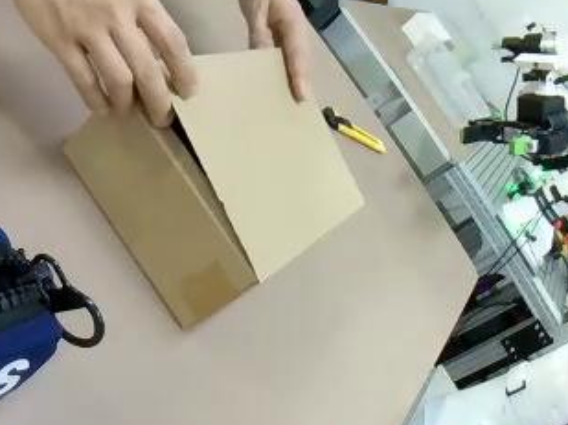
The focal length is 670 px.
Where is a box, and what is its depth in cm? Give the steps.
Pixel: (208, 221)
Edge pixels: (177, 108), (280, 267)
Apparent size = sqrt((280 - 177)^2 + (267 - 108)^2) = 189 px
Physical size: about 14.3 cm
Depth = focal length * physical size / apparent size = 670 * 14.3 / 189 = 50.7 cm
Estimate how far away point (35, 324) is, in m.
0.327
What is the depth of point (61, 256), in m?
0.481
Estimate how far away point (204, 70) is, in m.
0.486
